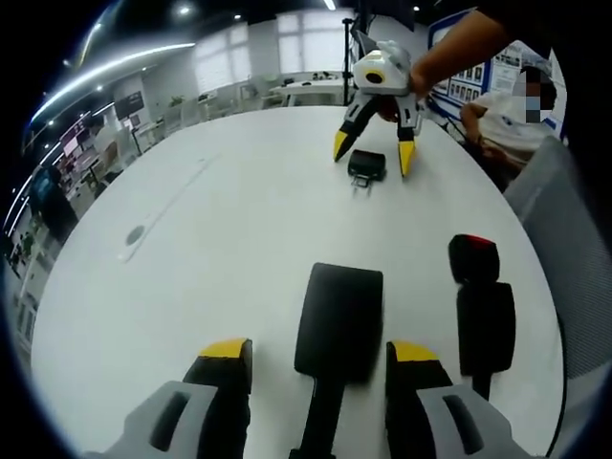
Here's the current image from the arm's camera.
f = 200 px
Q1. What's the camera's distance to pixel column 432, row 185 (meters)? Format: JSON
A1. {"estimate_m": 0.268}

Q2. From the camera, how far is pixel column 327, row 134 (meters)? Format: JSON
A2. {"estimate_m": 0.405}

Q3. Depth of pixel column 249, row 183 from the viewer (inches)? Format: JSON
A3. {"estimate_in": 11.0}

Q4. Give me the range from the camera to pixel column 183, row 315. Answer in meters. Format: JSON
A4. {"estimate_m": 0.150}

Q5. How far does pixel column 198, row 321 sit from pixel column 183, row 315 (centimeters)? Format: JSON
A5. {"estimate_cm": 2.0}

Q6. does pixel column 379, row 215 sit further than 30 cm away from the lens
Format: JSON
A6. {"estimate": false}

